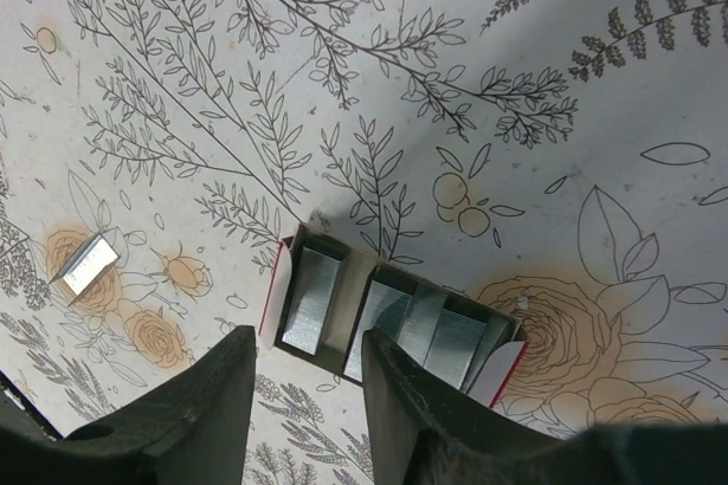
The distance separating the small cardboard box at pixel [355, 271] from the fingertips is 1.0 in.
